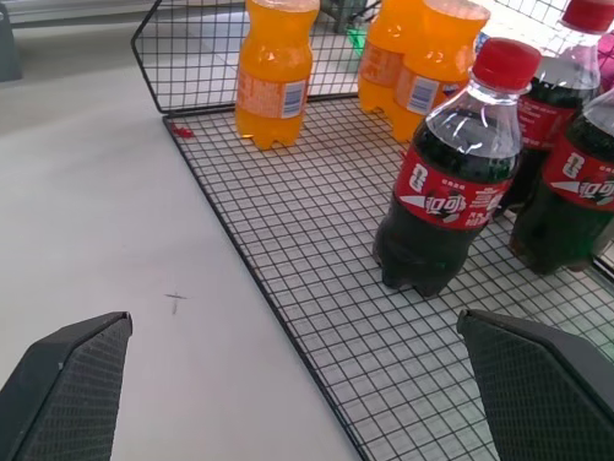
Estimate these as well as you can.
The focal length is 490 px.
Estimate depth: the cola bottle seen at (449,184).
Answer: 0.276 m.
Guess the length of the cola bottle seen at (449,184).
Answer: 0.154 m.
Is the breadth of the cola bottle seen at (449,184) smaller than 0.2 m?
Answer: Yes.
